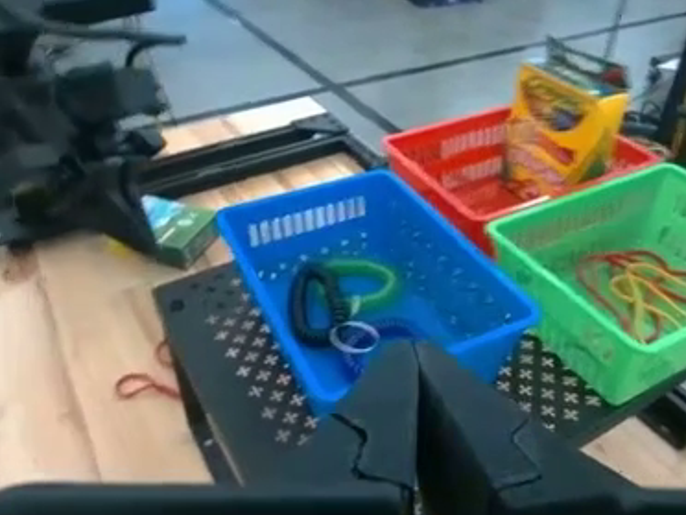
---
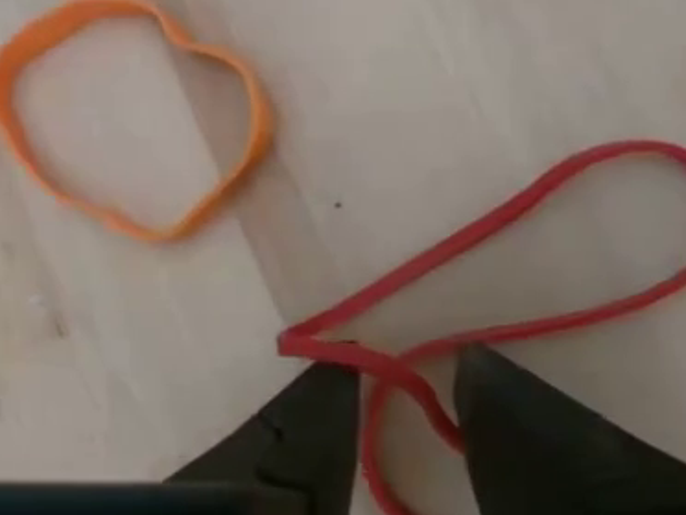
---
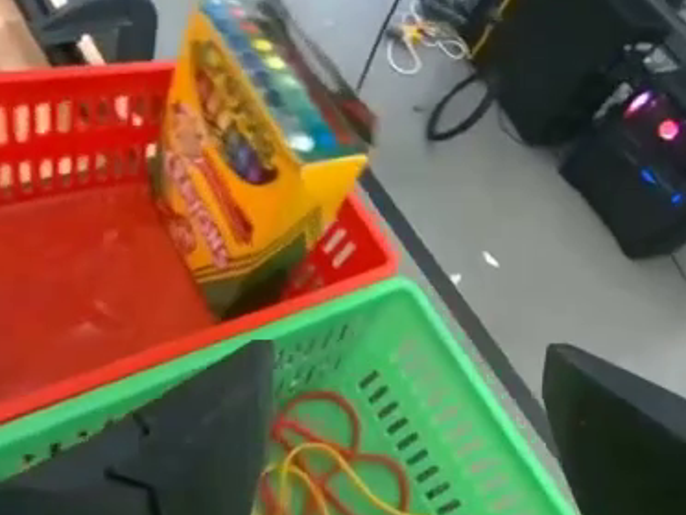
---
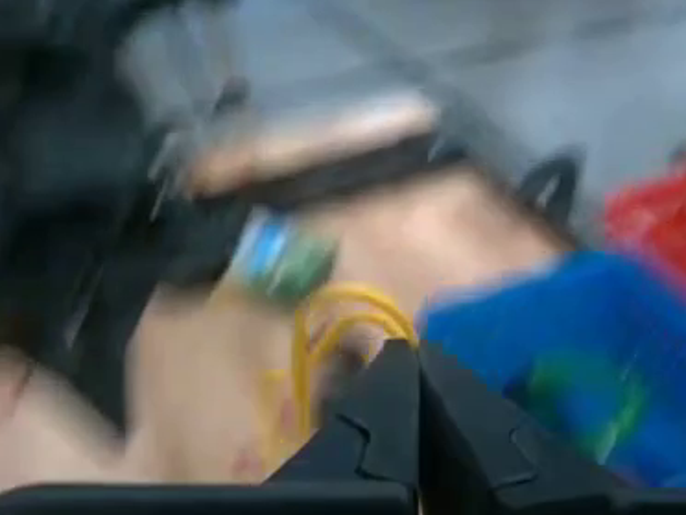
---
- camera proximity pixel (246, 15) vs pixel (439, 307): pixel (439, 307)
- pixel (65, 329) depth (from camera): 27 cm
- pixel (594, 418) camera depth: 26 cm
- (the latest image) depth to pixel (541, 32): 337 cm
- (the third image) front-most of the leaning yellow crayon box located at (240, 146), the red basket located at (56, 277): the leaning yellow crayon box
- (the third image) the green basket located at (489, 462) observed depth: 20 cm
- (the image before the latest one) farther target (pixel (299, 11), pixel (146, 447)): pixel (299, 11)
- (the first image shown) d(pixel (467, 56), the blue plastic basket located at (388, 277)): 347 cm
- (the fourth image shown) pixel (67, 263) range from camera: 28 cm
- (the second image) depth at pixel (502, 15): 10 cm
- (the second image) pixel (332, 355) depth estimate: 10 cm
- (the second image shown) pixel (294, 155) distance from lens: 11 cm
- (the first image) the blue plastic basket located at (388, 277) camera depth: 36 cm
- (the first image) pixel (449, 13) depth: 421 cm
